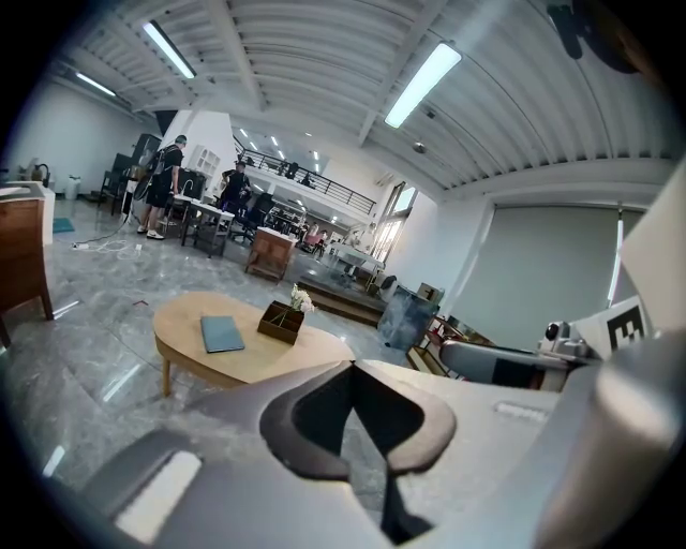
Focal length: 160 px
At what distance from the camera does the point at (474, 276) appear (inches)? 72.7
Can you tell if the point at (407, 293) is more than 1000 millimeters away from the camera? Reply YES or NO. YES.
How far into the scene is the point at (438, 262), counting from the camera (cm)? 240.3
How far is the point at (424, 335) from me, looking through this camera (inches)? 81.9
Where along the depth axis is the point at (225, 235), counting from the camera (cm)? 239.1
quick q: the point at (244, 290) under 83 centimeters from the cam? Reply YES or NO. NO.
